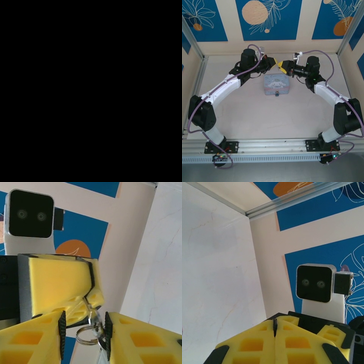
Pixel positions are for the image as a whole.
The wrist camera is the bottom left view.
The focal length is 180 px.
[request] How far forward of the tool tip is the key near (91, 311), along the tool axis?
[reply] Around 1.4 cm forward.
